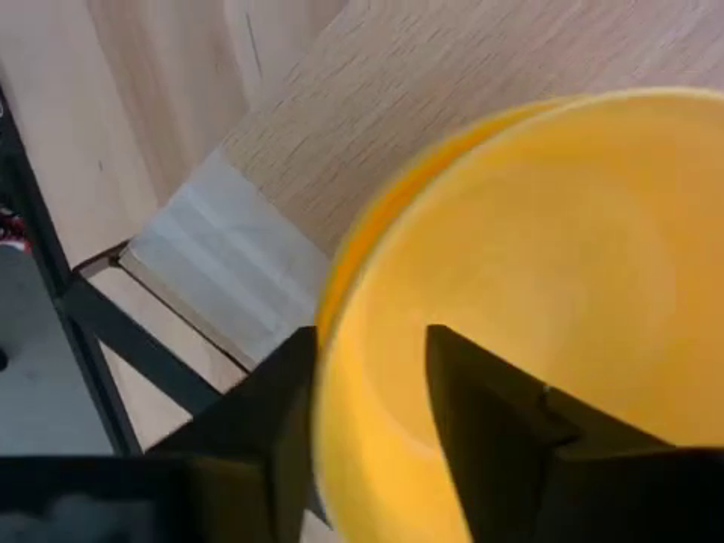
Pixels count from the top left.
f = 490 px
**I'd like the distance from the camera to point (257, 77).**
Roughly 0.278m

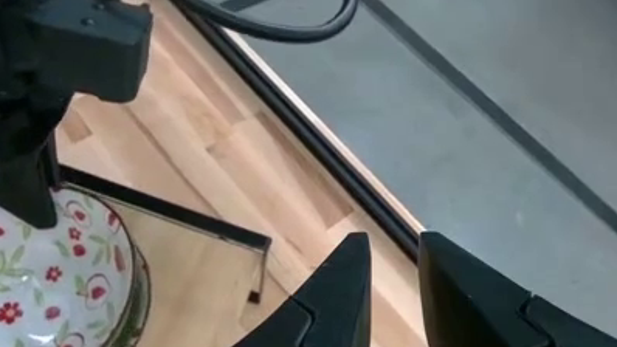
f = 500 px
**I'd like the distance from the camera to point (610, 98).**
Roughly 2.001m

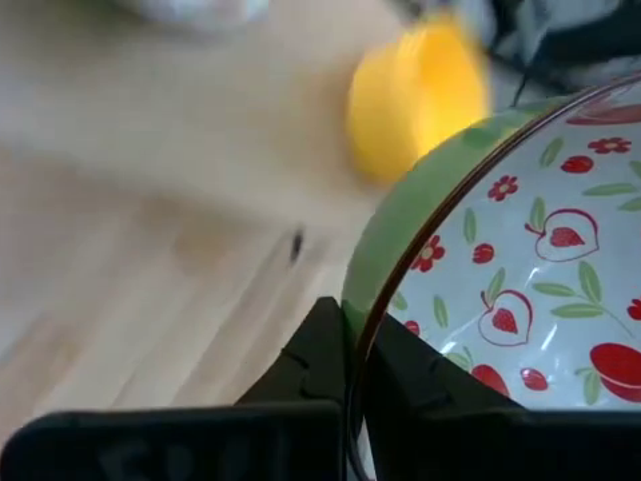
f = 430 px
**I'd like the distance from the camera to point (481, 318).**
Roughly 0.149m

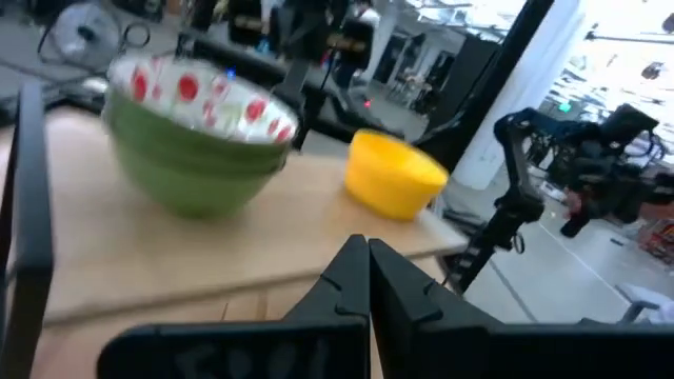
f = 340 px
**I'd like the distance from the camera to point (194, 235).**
Roughly 0.235m

